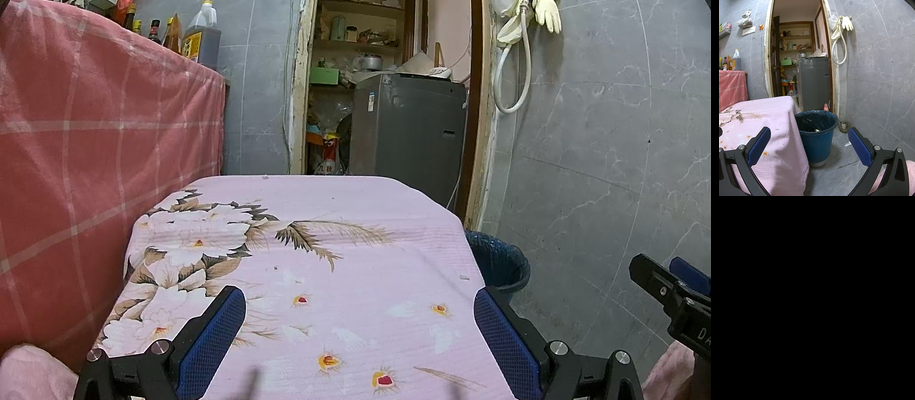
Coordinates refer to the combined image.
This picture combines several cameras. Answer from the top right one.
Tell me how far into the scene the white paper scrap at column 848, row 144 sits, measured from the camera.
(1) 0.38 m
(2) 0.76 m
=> 2
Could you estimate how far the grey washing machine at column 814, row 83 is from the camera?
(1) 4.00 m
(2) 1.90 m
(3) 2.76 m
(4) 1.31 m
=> 4
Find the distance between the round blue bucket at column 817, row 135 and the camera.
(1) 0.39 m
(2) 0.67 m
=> 1
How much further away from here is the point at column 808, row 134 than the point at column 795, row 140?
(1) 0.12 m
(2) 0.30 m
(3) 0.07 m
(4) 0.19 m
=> 3
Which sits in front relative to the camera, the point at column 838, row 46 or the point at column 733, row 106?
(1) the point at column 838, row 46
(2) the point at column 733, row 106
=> 2
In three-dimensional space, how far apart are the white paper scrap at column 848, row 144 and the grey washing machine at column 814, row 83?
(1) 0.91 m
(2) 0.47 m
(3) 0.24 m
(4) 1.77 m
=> 1
